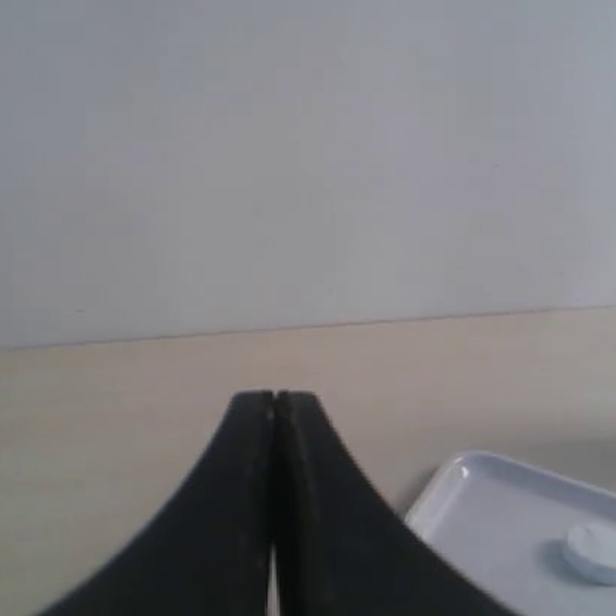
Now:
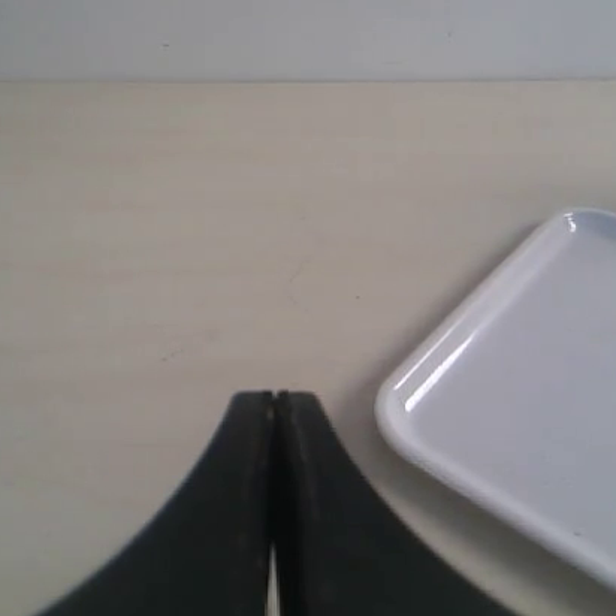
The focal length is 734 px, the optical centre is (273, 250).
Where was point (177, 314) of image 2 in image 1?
hidden
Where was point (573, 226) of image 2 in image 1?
[465, 471]
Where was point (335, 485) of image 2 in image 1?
on the gripper
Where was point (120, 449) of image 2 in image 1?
out of view
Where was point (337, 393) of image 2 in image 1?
out of view
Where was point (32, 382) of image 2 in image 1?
out of view
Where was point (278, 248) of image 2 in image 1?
hidden
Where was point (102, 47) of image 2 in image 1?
[22, 316]
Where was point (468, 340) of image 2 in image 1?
hidden
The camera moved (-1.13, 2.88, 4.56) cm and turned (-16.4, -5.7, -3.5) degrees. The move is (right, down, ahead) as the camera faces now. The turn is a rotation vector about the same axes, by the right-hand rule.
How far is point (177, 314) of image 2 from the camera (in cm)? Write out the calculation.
Same point in image 1: hidden, so can't triangulate
Estimated depth ≈ 40.7 cm
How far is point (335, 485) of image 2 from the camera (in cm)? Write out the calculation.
Same point in image 1: it moves with the camera, so can't triangulate
Estimated depth ≈ 8.7 cm
